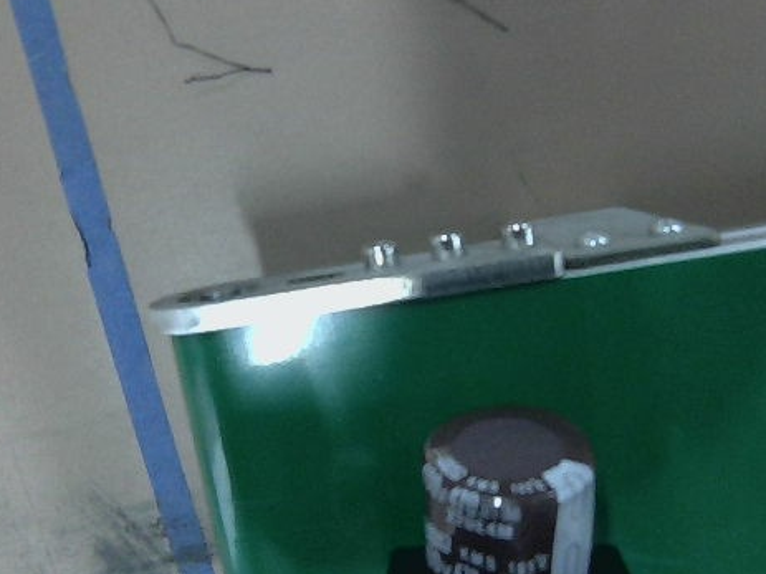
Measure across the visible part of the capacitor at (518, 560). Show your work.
True size ≈ 2.8 cm
Edges: (427, 564), (588, 558)
Size in pixels = sqrt((588 - 427)^2 + (564 - 558)^2) = 161 px
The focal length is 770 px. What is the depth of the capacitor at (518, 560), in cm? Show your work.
Distance from the camera = focal length * true size / size in pixels = 770 * 2.8 / 161 = 13.4 cm
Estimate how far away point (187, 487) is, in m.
0.229
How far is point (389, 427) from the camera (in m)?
0.159
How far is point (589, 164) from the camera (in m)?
0.221
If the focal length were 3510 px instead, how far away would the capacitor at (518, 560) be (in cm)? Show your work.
Distance from the camera = focal length * true size / size in pixels = 3510 * 2.8 / 161 = 61.0 cm
